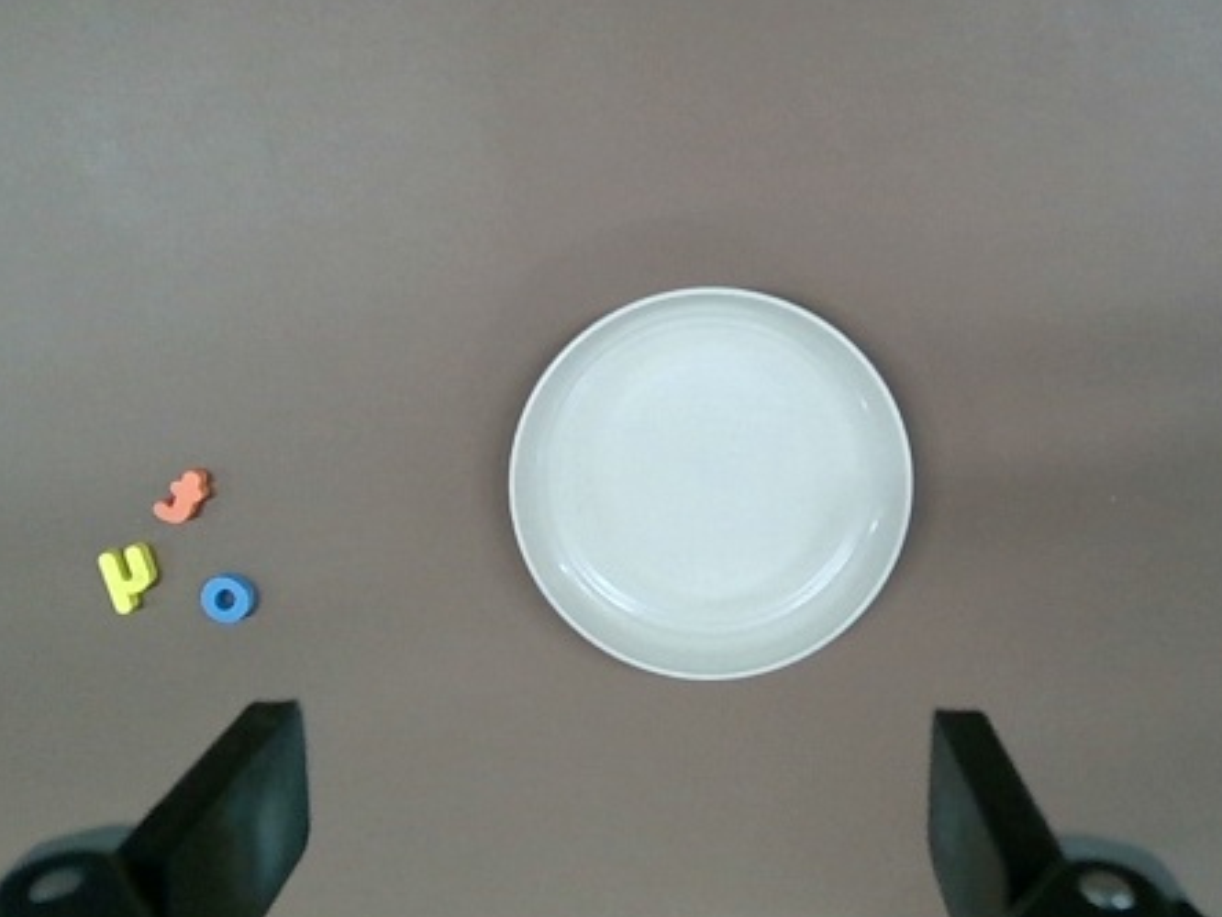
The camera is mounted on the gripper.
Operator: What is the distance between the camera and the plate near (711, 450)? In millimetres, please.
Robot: About 540 millimetres
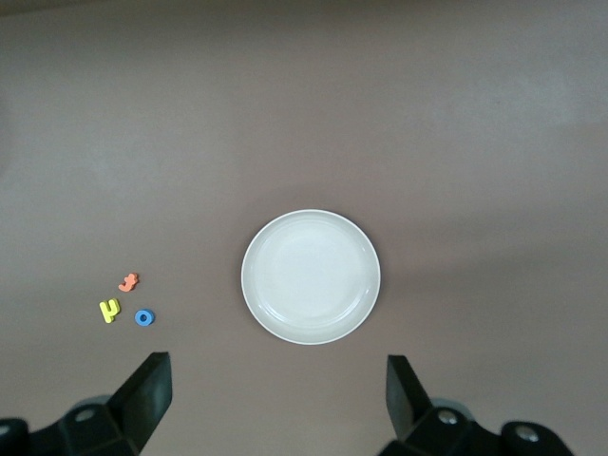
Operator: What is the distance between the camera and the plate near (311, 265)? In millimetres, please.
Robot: About 540 millimetres
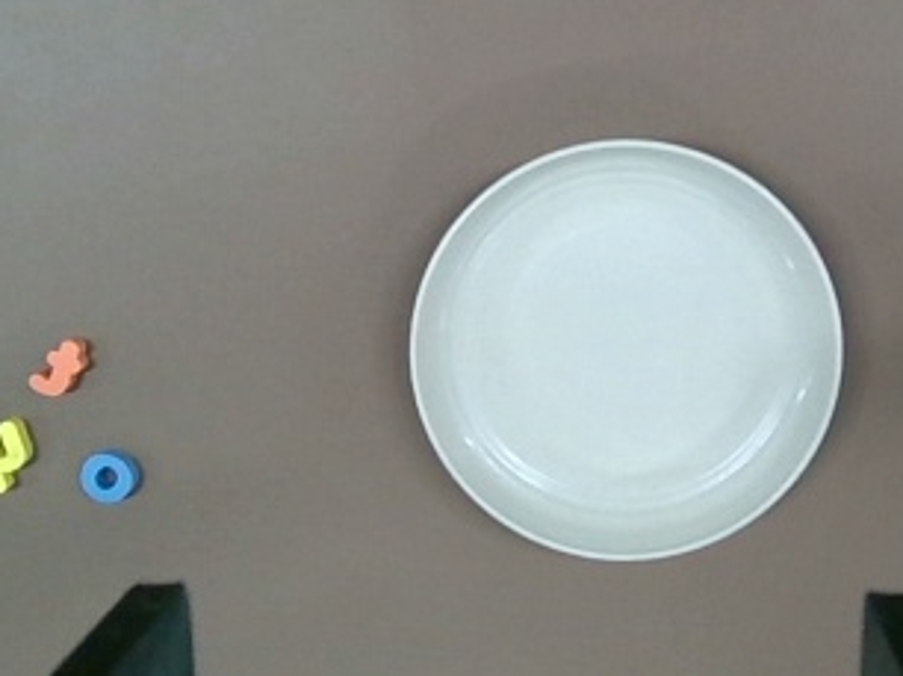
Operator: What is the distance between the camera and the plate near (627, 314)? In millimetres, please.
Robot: About 540 millimetres
